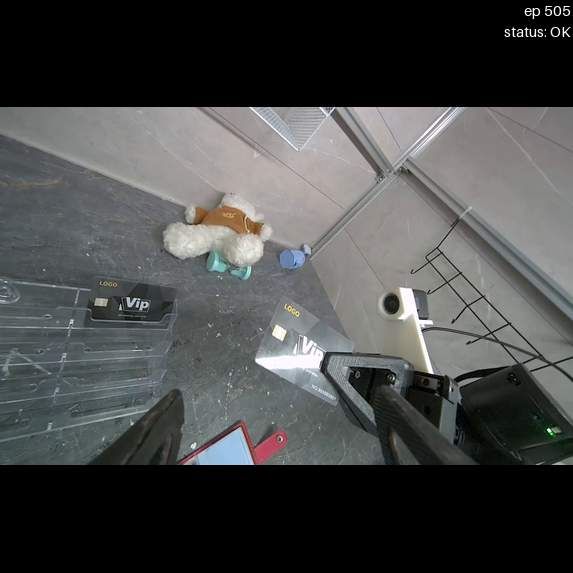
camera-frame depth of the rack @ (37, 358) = 9.7 inches
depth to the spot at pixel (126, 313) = 10.2 inches
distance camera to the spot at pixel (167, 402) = 3.3 inches
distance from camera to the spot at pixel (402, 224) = 29.7 inches
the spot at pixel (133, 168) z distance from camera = 19.3 inches
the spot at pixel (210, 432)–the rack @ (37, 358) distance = 8.9 inches
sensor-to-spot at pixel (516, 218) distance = 22.0 inches
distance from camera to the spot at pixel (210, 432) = 12.8 inches
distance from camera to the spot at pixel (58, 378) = 9.8 inches
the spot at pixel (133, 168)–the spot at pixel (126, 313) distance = 15.9 inches
